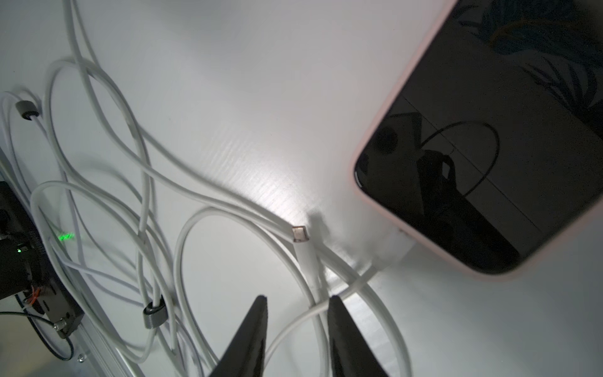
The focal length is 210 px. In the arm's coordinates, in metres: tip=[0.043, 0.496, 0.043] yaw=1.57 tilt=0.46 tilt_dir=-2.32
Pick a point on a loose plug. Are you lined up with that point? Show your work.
Loose plug: pixel (299, 234)
Going straight down, the gripper lands at: (314, 274)
Gap right in the picture ~ -0.008 m
Gap up in the picture ~ 0.021 m
Picture right, in the arm's axes = (cos(yaw), sin(yaw)) = (cos(1.57), sin(1.57)) = (0.001, 1.000)
Picture up, in the arm's axes = (-sin(yaw), cos(yaw)) = (-1.000, 0.001)
Move = gap right * picture right + gap up * picture up = -0.008 * (0.001, 1.000) + 0.021 * (-1.000, 0.001) = (-0.021, -0.008) m
New position = tip + move = (0.043, 0.496) + (-0.021, -0.008) = (0.022, 0.488) m
Distance to move = sqrt((-0.021)**2 + (-0.008)**2) = 0.022 m
Lined up (within 0.02 m)? 0.022 >= 0.02, so no
